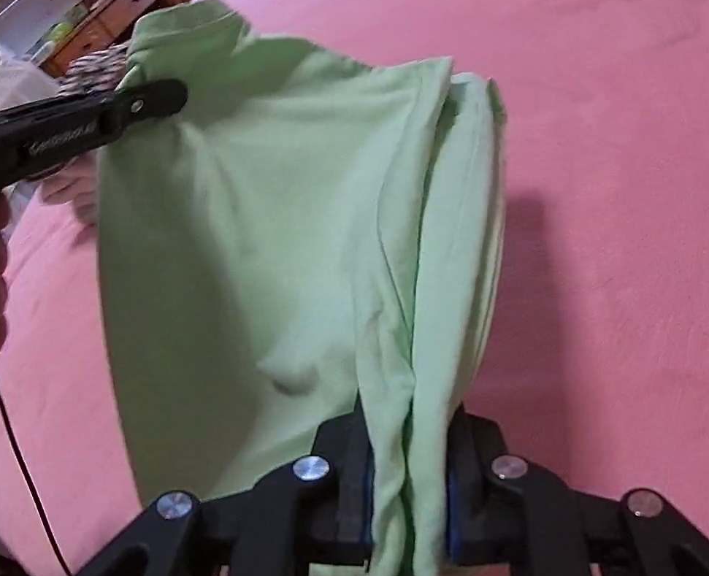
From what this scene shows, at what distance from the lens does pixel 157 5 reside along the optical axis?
180.3cm

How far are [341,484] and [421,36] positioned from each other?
0.540 metres

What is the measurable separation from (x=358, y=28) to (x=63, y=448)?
2.134 ft

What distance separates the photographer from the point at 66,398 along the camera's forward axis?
0.417 meters

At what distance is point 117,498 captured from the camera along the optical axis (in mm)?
317

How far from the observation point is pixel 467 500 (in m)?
0.074

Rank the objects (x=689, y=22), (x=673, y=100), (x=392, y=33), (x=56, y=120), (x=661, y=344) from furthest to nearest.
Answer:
(x=392, y=33) → (x=689, y=22) → (x=673, y=100) → (x=661, y=344) → (x=56, y=120)

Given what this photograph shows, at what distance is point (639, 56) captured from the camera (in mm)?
329

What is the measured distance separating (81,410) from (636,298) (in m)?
0.503

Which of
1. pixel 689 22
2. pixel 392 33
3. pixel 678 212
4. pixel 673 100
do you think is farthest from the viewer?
pixel 392 33

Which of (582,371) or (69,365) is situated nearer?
(582,371)

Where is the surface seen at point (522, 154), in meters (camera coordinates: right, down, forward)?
(0.132, -0.106, 0.326)

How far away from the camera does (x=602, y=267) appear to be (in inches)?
9.92

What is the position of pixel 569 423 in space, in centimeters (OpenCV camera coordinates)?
(11.5, 7.6, 21.7)

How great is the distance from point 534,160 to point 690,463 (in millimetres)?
246

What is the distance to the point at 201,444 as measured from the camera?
0.558ft

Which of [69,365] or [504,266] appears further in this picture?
[69,365]

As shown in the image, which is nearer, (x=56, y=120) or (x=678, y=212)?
(x=56, y=120)

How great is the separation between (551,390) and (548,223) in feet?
0.392

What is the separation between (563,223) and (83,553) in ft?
1.618

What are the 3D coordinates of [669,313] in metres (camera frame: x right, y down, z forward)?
(0.185, 0.018, 0.218)

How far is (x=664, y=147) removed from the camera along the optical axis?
0.271 metres

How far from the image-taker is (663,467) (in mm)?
179
